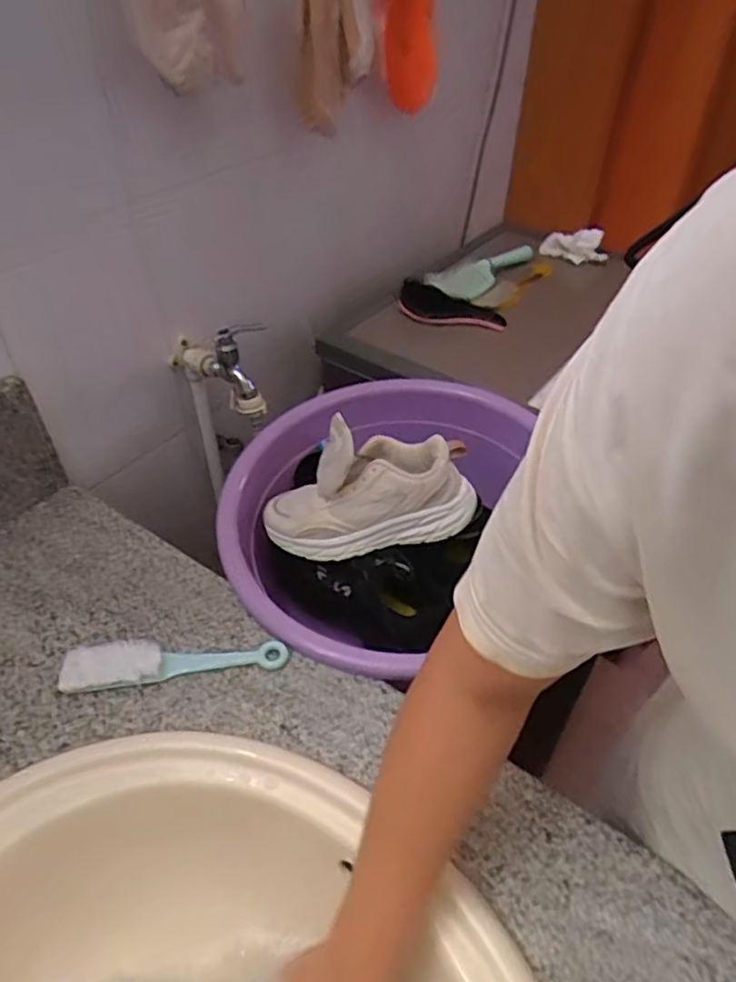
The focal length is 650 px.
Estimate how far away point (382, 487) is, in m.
0.694
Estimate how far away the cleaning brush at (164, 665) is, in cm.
60.9
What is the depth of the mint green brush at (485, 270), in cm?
110.7
